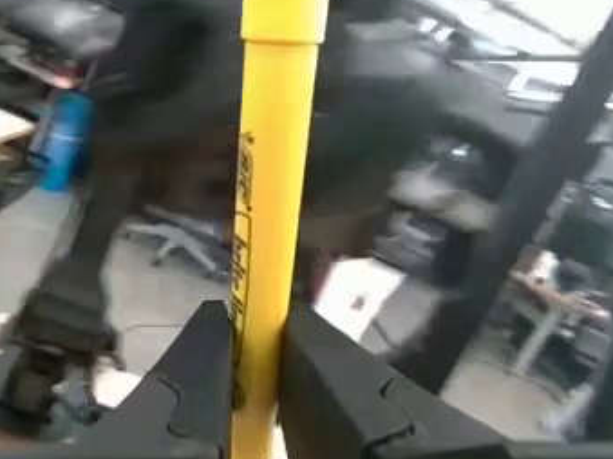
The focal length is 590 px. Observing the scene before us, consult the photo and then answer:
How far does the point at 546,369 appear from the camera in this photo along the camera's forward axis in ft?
16.69

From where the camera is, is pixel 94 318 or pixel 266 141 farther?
pixel 94 318

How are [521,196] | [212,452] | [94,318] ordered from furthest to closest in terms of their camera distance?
[521,196], [94,318], [212,452]

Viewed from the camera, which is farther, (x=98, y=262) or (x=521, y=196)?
(x=521, y=196)

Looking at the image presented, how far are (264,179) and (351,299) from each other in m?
3.84

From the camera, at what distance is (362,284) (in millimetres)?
3871

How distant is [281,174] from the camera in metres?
0.08

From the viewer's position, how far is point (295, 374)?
86 millimetres

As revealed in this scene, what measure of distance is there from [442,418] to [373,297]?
3.89 metres

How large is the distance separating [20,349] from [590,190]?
5304 mm

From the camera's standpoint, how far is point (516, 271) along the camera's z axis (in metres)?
0.60

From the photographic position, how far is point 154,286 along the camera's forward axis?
3297 mm

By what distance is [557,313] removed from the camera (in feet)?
16.35

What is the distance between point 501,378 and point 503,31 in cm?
265.0

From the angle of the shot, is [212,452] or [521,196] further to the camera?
[521,196]

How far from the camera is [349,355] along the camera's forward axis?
0.271 ft

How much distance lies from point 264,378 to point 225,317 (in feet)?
0.04

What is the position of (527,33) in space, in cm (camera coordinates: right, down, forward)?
(133.2, -121.2, 388.7)

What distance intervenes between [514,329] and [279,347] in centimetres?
545.2

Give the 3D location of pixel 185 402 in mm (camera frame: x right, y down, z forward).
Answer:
(-14, 20, 65)

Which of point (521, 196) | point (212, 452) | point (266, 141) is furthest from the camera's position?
point (521, 196)

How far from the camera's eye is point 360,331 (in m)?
3.94

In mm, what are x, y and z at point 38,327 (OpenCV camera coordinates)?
(-249, 92, 512)
